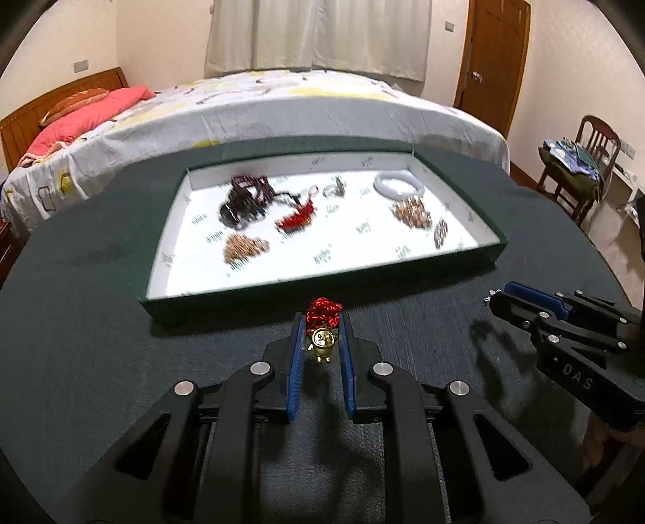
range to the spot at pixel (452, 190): 10.9 inches
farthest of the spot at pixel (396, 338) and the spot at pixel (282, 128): the spot at pixel (282, 128)
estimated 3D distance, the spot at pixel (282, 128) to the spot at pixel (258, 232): 14.5 inches
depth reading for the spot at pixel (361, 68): 55.0 inches
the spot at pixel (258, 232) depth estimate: 9.3 inches
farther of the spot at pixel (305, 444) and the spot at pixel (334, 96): the spot at pixel (334, 96)
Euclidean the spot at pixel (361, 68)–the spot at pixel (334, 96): 55.4 inches
